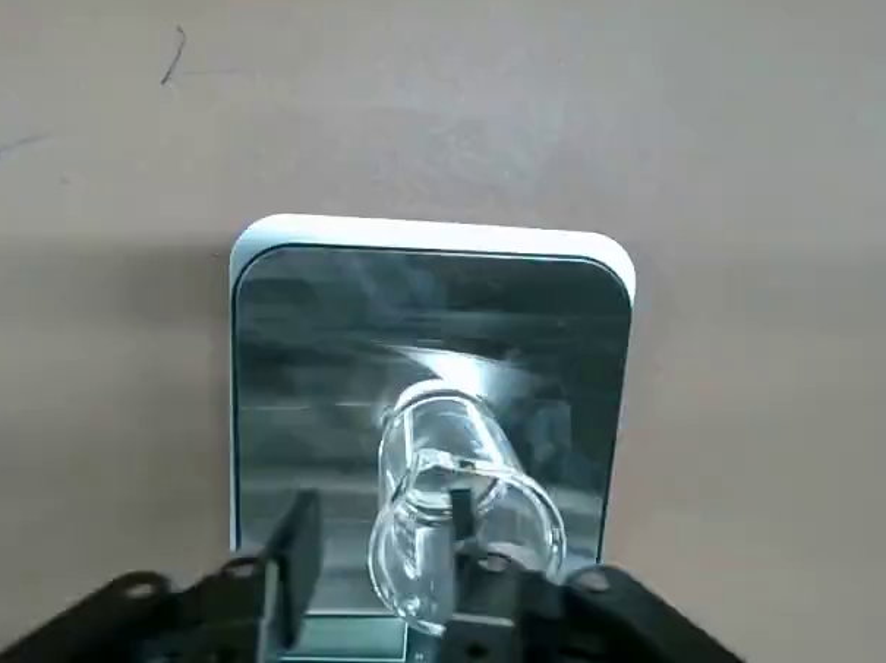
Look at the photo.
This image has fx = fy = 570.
Input: How far is it from the fingertips to the small measuring cup @ (421,536) in meters? Just the number.
Output: 0.011
